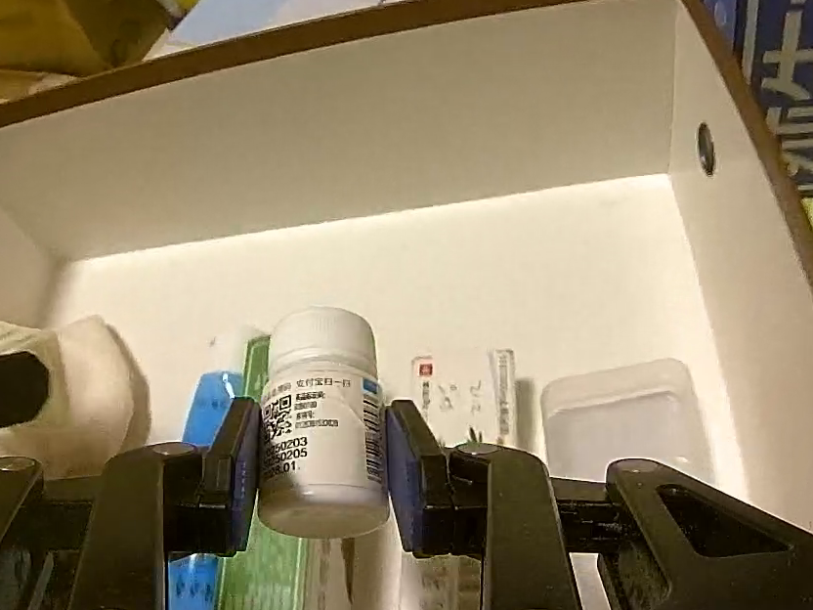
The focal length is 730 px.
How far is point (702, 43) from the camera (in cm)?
22.1
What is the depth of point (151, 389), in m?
0.332
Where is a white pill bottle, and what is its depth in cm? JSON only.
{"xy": [324, 427], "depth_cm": 12.7}
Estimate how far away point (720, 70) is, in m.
0.208
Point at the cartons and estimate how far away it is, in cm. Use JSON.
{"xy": [281, 573], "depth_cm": 20.6}
